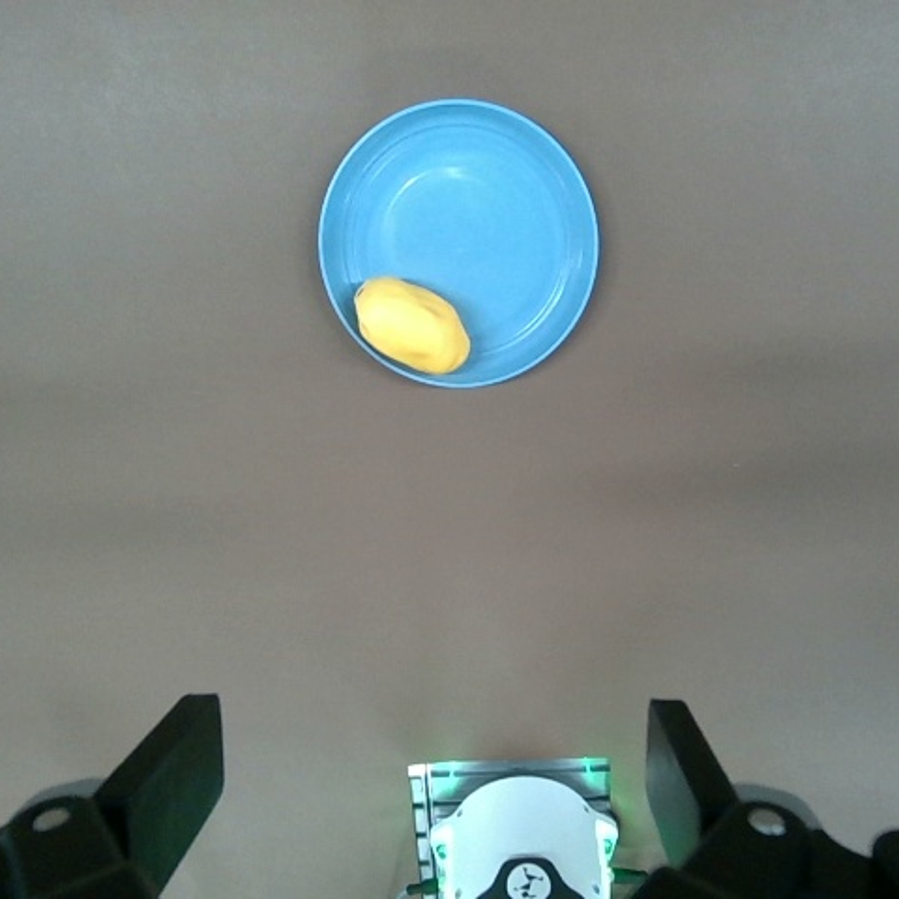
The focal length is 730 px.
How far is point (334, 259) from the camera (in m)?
0.528
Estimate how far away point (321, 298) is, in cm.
55.2
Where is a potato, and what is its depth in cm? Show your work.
Location: (412, 324)
Edges: (354, 299), (468, 352)
Span in the image = sqrt((468 - 354)**2 + (352 - 299)**2) = 126 px
Real span ~ 8.7 cm
Distance = focal length * real span / span in the image = 730 * 8.7 / 126 = 50.4 cm
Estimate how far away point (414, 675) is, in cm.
65.5
